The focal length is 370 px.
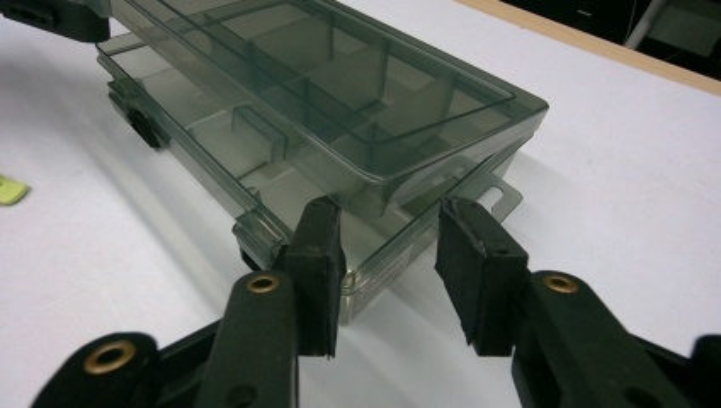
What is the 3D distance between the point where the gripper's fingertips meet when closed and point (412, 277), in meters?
0.06

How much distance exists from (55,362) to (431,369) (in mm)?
136

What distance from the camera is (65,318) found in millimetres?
141

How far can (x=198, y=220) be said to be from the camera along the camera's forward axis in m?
0.18

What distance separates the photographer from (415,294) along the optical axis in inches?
6.20

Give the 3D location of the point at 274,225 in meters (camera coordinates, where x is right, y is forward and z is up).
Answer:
(-0.026, 0.112, -0.006)

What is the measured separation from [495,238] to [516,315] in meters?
0.02

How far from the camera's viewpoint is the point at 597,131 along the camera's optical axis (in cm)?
24.1

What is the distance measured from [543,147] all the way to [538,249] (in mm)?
81

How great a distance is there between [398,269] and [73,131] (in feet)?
0.66

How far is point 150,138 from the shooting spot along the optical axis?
0.643 ft

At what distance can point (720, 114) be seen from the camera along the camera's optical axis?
0.26m

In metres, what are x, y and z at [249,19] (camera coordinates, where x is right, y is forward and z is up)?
(-0.067, 0.222, 0.112)

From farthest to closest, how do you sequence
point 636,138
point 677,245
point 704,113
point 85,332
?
point 704,113, point 636,138, point 677,245, point 85,332

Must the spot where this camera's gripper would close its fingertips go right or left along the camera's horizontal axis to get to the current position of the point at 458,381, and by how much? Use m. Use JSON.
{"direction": "right", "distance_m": 0.028}

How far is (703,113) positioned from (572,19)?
175.5 cm

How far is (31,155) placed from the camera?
0.20 metres

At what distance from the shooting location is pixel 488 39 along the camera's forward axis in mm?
321

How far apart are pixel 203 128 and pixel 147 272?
0.219 ft

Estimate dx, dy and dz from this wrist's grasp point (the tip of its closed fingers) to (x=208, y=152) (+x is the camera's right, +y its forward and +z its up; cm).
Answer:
(-6.7, 3.0, 2.8)

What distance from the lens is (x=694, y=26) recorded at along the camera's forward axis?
118.9cm

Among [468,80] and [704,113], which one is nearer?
[468,80]

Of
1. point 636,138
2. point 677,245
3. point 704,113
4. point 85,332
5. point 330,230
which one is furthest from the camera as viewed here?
point 704,113

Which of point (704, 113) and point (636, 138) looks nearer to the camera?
point (636, 138)

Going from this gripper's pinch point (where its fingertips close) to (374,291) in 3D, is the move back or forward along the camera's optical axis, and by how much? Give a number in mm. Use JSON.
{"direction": "forward", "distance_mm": 34}

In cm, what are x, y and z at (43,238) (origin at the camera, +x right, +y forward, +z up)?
(-14.1, 16.4, -1.5)

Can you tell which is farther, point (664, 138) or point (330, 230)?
point (664, 138)
